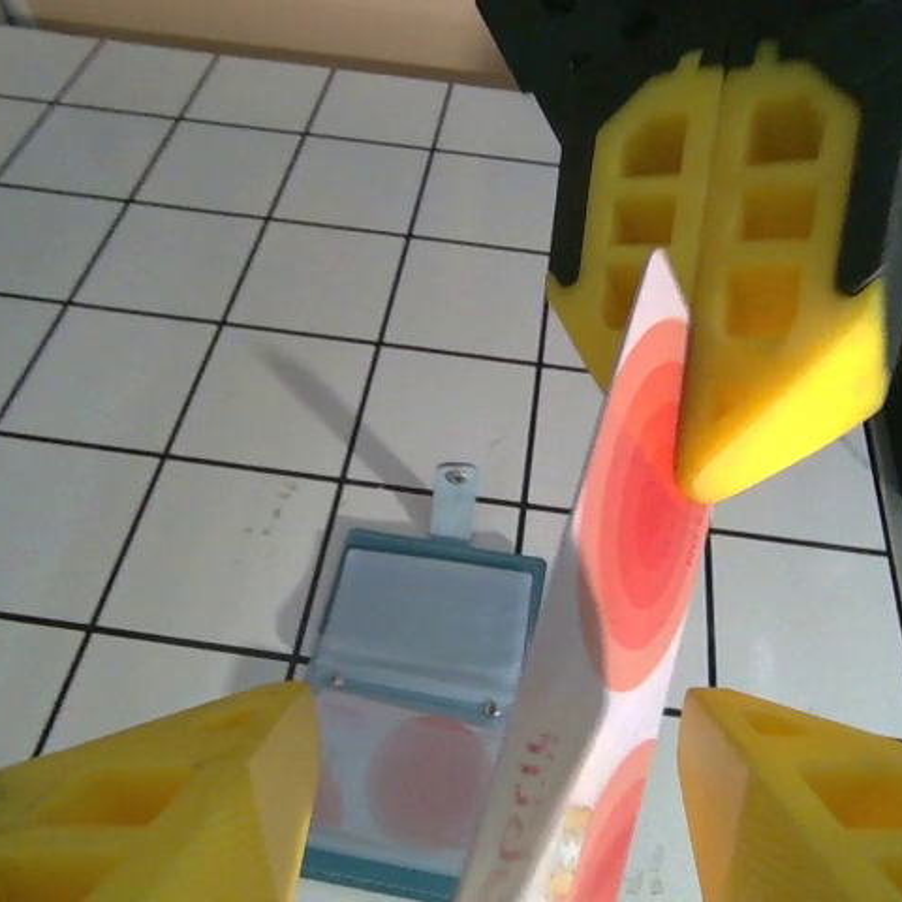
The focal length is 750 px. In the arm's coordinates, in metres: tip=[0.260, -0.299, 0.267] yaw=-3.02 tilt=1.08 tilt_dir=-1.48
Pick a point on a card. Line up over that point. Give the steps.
Card: at (641, 508)
Going straight down, the gripper lands at: (498, 725)
Gap right in the image ≈ 0.020 m
Gap up in the image ≈ 0.028 m
Image right, in the arm's axes = (cos(yaw), sin(yaw)) = (cos(-3.02), sin(-3.02)) = (-0.993, -0.121)
Image up, in the arm's axes = (-sin(yaw), cos(yaw)) = (0.121, -0.993)
Move = gap right × image right + gap up × image up = 0.020 × (-0.993, -0.121) + 0.028 × (0.121, -0.993) = (-0.016, -0.030) m
Target = tip + move = (0.260, -0.299) + (-0.016, -0.030) = (0.244, -0.329) m
Distance to move = √((-0.016)² + (-0.030)²) = 0.034 m
Lined up to begin with (within 0.02 m)? 0.034 ≥ 0.02, so no
